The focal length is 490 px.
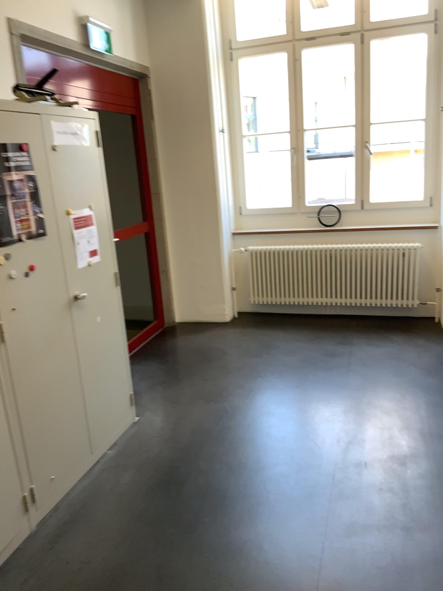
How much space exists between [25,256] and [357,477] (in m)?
1.92

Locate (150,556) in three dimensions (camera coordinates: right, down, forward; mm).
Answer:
(-294, 1113, 2055)

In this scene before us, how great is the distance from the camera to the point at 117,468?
105 inches

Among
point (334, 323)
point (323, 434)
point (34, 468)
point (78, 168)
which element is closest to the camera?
point (34, 468)

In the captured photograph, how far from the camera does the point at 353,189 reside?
16.0ft

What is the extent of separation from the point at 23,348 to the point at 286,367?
2136 mm

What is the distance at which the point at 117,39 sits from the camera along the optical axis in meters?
3.99

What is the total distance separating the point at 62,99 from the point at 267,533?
2.97m

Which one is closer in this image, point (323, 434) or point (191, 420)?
point (323, 434)

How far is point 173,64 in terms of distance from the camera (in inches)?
176

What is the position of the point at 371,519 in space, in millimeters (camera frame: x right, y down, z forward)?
(665, 1015, 2174)

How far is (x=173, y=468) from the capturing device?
2.63m

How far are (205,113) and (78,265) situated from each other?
250 cm

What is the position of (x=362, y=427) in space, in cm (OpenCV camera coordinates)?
(83, 81, 290)

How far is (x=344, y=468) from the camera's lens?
2531mm

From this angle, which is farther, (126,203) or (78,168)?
(126,203)

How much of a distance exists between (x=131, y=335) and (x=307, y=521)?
9.23ft

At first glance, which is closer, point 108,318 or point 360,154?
point 108,318

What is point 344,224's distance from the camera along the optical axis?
190 inches

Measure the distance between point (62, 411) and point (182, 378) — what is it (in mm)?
1318

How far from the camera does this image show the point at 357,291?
188 inches

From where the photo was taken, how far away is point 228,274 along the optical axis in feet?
16.4

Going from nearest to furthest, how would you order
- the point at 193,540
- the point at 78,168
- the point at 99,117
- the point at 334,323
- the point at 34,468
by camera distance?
1. the point at 193,540
2. the point at 34,468
3. the point at 78,168
4. the point at 99,117
5. the point at 334,323
